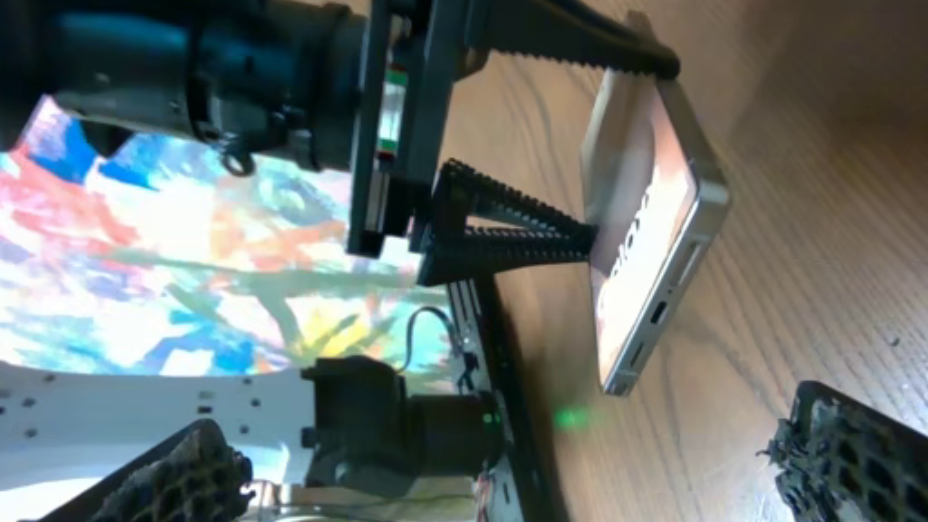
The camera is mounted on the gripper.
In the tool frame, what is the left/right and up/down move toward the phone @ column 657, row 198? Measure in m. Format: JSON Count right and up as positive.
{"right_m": 0.049, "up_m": 0.009}

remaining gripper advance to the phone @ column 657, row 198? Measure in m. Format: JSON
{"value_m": 0.090}

